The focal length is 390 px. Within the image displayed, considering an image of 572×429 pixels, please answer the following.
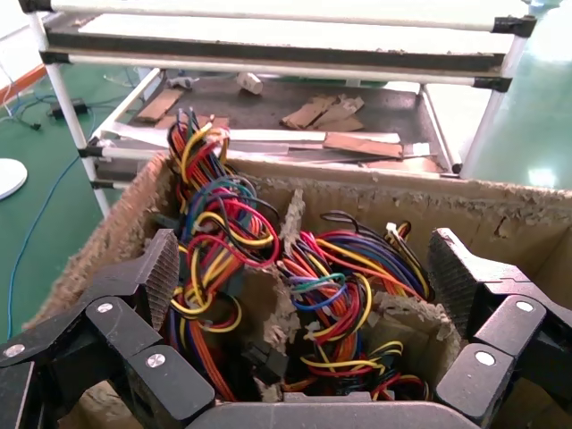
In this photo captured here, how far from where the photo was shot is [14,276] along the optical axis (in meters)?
1.524

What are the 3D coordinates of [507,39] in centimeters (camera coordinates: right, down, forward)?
(46.6, -36.9, 83.5)

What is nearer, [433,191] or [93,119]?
[433,191]

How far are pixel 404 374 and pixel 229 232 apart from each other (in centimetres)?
13.6

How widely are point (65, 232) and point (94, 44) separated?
107.1 centimetres

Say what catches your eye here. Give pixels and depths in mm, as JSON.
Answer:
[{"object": "pipe-frame rack", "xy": [277, 54], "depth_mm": 873}]

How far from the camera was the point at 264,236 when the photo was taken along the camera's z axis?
0.196 meters

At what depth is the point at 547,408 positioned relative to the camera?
0.813 feet

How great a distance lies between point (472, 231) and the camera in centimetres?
27.3

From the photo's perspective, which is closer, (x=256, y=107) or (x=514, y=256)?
(x=514, y=256)

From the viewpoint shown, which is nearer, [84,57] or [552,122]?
[84,57]

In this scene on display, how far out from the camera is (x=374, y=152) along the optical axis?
120.8cm

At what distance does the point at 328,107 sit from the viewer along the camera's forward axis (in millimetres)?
1423

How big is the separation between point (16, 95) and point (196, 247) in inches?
122.68

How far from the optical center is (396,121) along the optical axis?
4.541ft

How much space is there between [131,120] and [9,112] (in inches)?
64.41

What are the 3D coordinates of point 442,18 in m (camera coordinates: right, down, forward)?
(0.325, -0.407, 0.817)

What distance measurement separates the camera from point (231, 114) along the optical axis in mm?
1393
